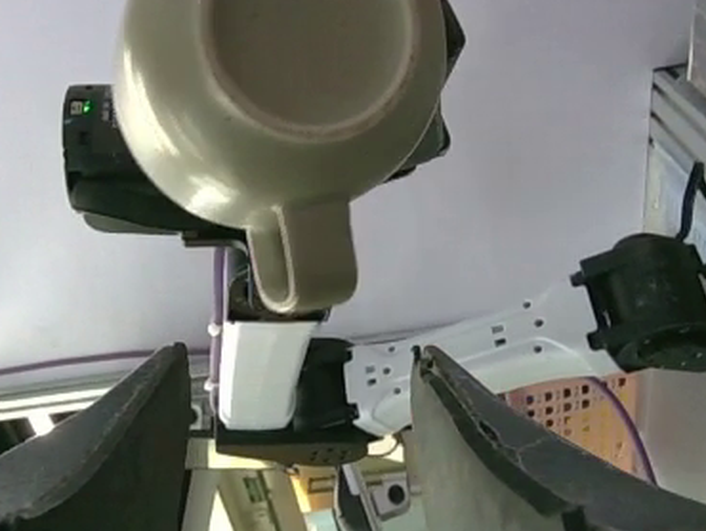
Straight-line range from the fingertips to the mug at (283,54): 6 centimetres.
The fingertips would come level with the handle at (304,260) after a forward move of 1 centimetre.
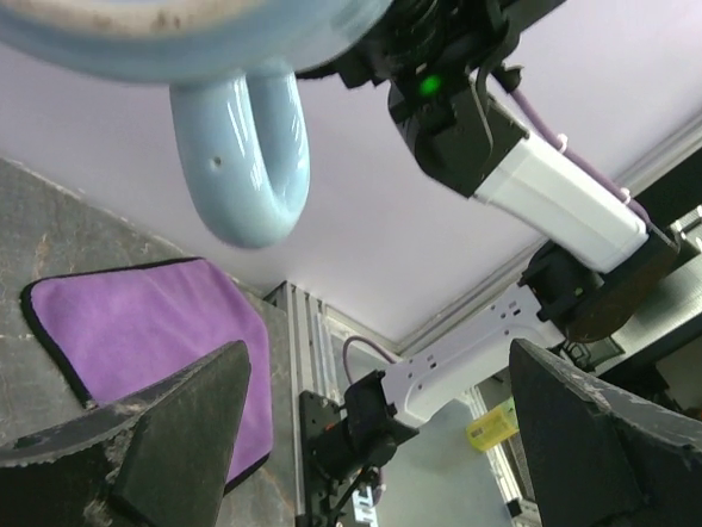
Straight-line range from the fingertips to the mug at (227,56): 10 centimetres.
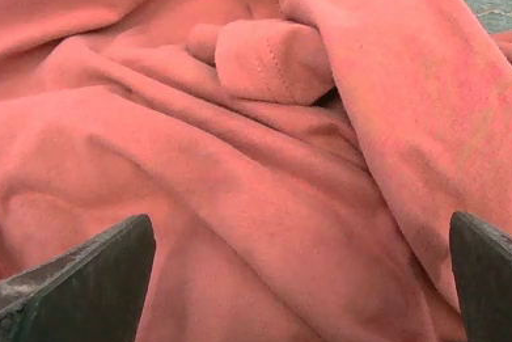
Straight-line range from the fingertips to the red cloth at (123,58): 12 centimetres.
